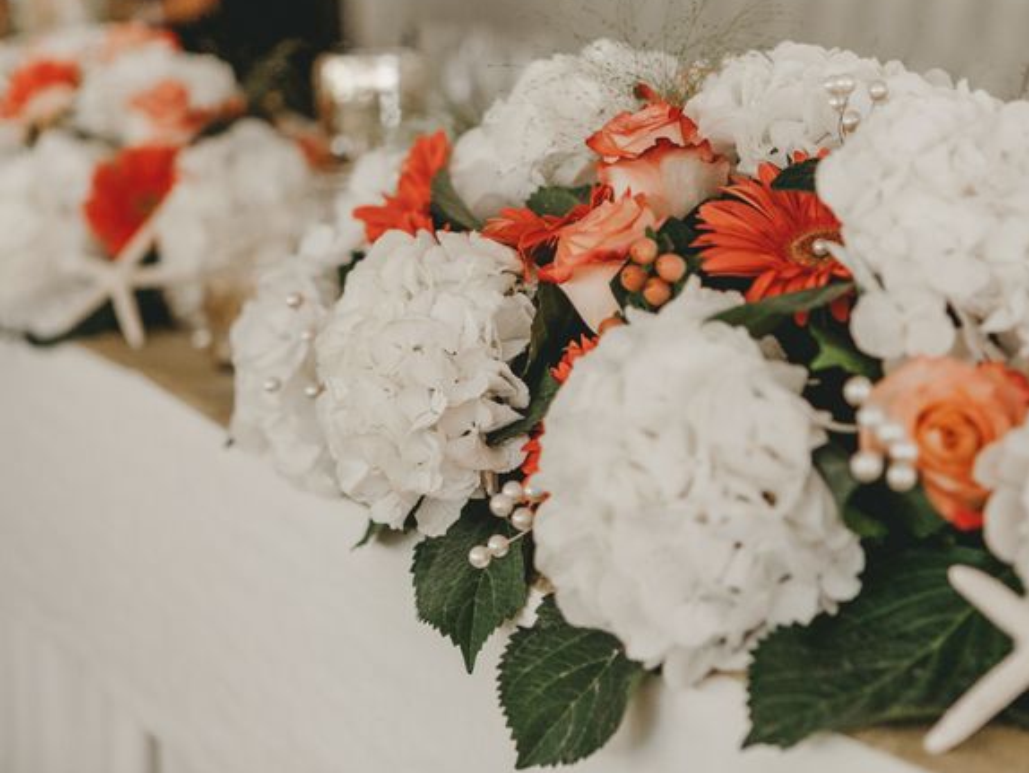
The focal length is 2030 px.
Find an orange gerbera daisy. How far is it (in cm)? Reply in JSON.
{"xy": [769, 237], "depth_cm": 89.0}
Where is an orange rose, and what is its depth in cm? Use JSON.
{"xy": [951, 425], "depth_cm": 80.1}
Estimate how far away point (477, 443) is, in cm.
95.4
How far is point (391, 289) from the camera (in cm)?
97.0
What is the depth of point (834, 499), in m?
0.808
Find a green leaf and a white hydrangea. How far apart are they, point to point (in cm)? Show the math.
Green leaf: pixel (875, 651), depth ≈ 80.6 cm
White hydrangea: pixel (689, 492), depth ≈ 79.4 cm
Gap across the image ≈ 9.9 cm
Depth gap = 80.6 − 79.4 = 1.2 cm
Total distance = √(gap across the image² + depth gap²) = √(9.9² + 1.2²) = 10.0 cm
